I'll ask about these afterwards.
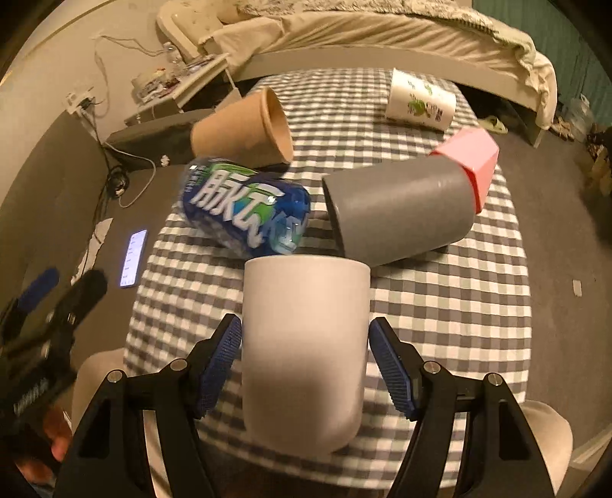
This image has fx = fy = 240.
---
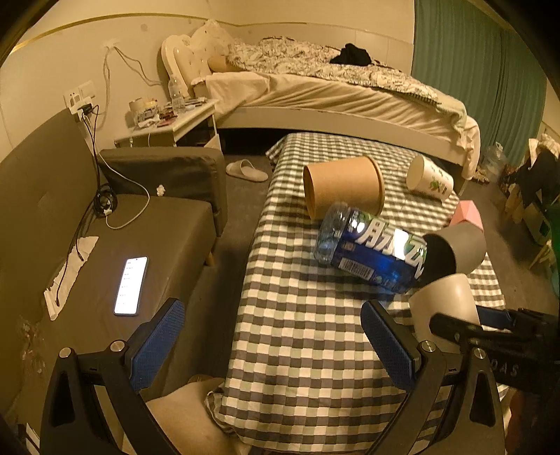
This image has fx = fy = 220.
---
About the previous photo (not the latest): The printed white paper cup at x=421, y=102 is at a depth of 20 cm.
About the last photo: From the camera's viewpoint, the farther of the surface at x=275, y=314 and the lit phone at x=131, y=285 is the lit phone at x=131, y=285.
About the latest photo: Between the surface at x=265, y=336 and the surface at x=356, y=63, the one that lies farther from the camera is the surface at x=356, y=63.
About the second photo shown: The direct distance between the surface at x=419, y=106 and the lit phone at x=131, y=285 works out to 155 cm.
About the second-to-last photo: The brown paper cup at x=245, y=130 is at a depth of 19 cm.
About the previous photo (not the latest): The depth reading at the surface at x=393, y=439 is 12 cm.
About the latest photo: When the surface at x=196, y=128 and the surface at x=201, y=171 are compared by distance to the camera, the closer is the surface at x=201, y=171.
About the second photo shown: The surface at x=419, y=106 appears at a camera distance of 85 cm.
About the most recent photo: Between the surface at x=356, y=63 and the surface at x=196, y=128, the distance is 132 cm.
